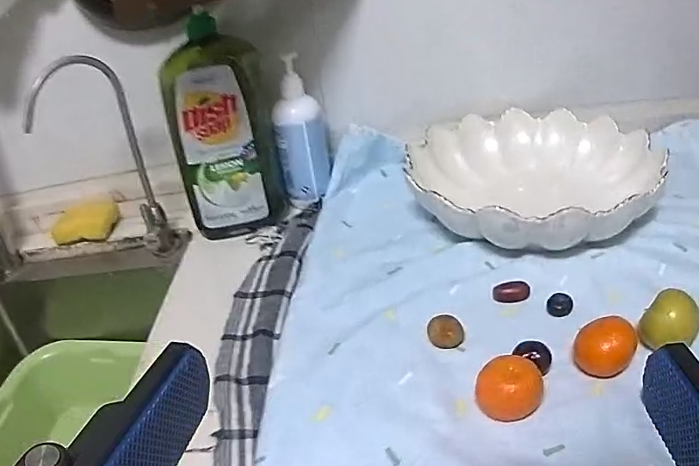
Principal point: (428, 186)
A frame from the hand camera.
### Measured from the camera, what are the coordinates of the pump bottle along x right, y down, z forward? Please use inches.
[-5.6, -2.7, 23.2]

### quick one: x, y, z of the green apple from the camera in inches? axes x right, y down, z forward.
[6.9, 3.4, 13.6]

